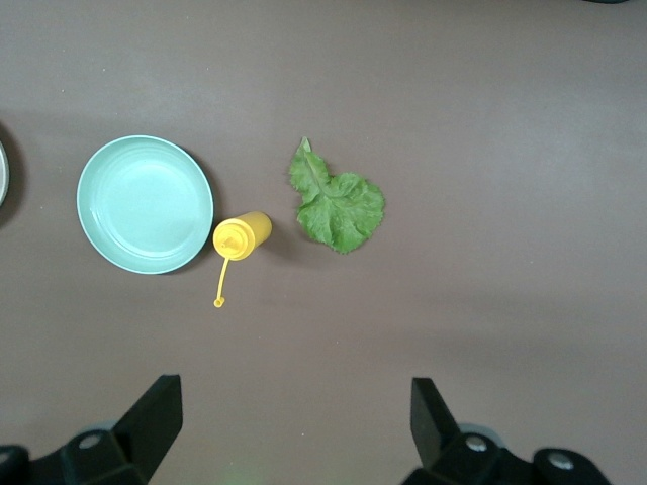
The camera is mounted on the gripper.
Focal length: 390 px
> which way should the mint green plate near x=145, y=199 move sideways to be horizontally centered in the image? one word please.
right
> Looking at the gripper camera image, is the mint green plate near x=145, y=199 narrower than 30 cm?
yes
